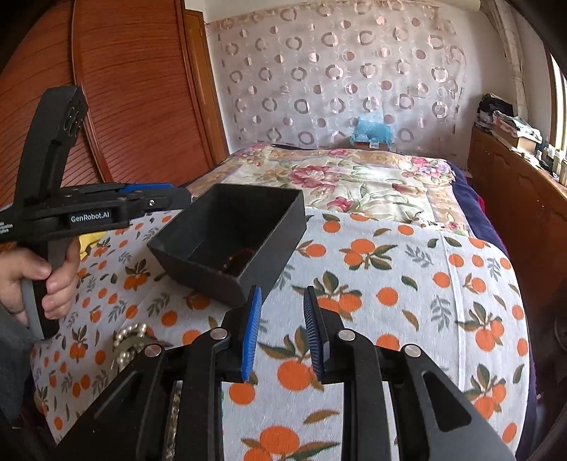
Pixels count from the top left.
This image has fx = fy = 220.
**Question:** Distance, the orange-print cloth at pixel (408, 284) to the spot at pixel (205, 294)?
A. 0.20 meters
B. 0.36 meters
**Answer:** A

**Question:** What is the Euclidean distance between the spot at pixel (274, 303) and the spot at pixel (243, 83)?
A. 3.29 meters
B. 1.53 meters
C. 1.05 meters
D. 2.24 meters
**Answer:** D

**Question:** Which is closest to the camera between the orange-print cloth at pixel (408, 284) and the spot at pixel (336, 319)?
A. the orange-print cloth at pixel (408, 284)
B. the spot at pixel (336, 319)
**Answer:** B

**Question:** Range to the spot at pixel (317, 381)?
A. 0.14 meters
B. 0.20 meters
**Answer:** A

